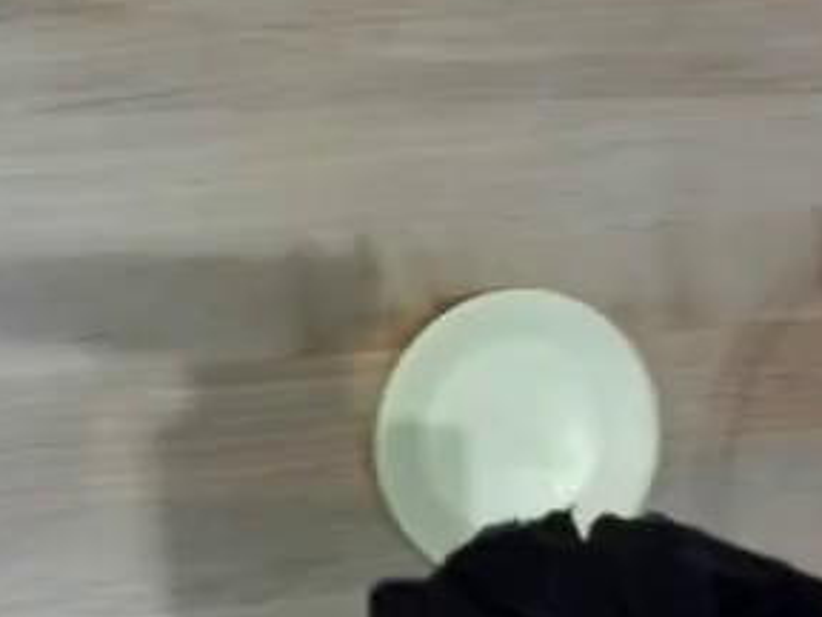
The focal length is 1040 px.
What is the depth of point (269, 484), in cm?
39.3
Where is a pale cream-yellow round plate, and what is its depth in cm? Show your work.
Location: (515, 438)
Edge pixels: (376, 447), (651, 384)
Apparent span = sqrt((651 - 376)^2 + (447 - 384)^2) = 282 px
Real span ≈ 11.4 cm
Depth = focal length * real span / apparent span = 1040 * 11.4 / 282 = 42.0 cm
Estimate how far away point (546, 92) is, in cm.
40.2
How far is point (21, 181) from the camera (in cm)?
36.7
